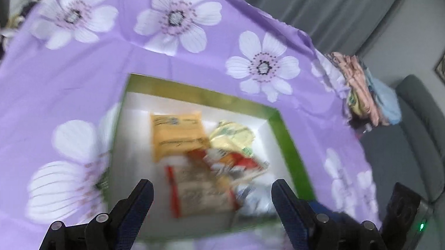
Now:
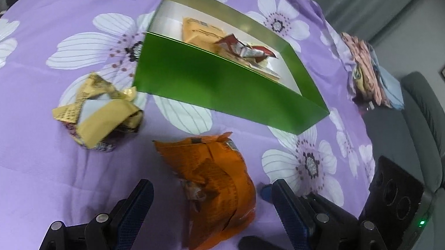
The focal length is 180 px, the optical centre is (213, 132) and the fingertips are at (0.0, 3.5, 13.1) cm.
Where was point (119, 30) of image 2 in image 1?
[83, 153]
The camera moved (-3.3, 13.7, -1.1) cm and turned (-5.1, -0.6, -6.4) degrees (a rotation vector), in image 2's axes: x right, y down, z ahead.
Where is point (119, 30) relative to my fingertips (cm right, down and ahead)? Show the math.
Match in image 1: (83, 153)
Lens distortion: too large to triangulate
Depth ≈ 19.9 cm
Right of the camera ≈ -13.3 cm
Down from the camera ≈ -14.6 cm
From the fingertips = (right, down, depth) - fingertips = (-13.3, -14.6, 19.9) - (0.0, 3.5, 13.1) = (-13.3, -18.1, 6.8) cm
Is that point where the fingertips would close? no
